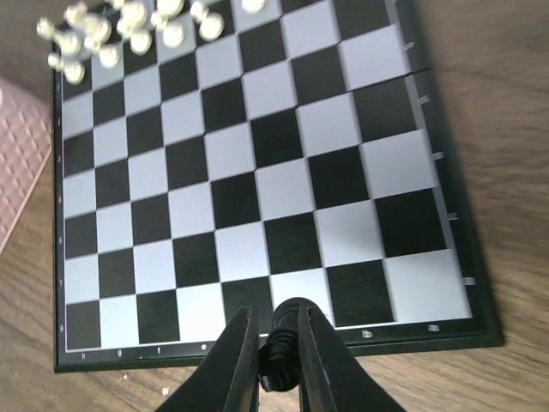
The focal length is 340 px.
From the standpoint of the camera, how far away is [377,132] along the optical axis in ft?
0.598

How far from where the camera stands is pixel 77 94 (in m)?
0.265

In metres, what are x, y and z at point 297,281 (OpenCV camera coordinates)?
(0.013, 0.041, 0.185)

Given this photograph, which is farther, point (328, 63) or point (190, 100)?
point (190, 100)

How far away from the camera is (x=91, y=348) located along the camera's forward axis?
8.86 inches

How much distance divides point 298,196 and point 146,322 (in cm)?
12.7

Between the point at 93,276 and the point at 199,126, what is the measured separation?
0.423ft

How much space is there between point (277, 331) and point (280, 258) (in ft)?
0.313

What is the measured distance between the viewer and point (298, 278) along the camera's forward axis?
7.29 inches

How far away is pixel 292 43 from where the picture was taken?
0.680ft

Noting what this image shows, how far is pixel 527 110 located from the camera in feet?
0.571

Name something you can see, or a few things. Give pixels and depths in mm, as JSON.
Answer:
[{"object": "board", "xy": [256, 171], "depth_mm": 203}]

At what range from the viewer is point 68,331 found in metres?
0.234

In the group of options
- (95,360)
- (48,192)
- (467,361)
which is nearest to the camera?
(467,361)

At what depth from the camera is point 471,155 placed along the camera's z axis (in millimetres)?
180

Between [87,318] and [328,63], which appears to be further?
[87,318]

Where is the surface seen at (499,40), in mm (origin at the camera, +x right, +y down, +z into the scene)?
(125, -91, 183)

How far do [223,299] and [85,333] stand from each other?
110mm
